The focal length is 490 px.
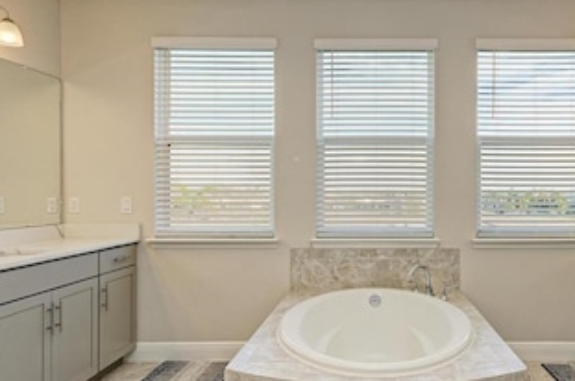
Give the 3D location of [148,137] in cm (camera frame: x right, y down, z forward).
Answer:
(-98, -39, 391)

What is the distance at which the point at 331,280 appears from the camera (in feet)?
11.9

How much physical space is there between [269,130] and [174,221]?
3.20 feet

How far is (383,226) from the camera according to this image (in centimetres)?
361

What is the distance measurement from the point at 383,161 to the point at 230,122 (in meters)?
1.18

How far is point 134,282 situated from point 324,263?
1409 millimetres

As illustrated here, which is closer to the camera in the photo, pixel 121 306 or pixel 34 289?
pixel 34 289

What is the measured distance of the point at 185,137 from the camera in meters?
3.84

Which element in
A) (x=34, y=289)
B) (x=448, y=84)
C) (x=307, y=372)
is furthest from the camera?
(x=448, y=84)

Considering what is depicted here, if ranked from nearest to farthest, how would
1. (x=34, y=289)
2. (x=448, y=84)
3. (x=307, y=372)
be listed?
(x=307, y=372) < (x=34, y=289) < (x=448, y=84)

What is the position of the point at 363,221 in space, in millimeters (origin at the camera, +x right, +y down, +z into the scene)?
(591, 228, 3635)

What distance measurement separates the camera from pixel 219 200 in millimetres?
3831

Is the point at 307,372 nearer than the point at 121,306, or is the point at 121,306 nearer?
the point at 307,372

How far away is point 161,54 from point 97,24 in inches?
20.7

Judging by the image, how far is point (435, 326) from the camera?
115 inches

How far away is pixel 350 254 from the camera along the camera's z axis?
3.61 metres

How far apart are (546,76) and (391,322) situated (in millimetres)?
2135

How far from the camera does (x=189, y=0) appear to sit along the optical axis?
3838 mm

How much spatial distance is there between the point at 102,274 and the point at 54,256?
499 millimetres

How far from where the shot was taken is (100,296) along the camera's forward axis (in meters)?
3.48

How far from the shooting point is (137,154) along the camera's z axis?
3931mm

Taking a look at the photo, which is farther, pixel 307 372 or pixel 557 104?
pixel 557 104

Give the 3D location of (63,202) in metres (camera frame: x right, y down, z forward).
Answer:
(-1.60, 0.09, 4.02)
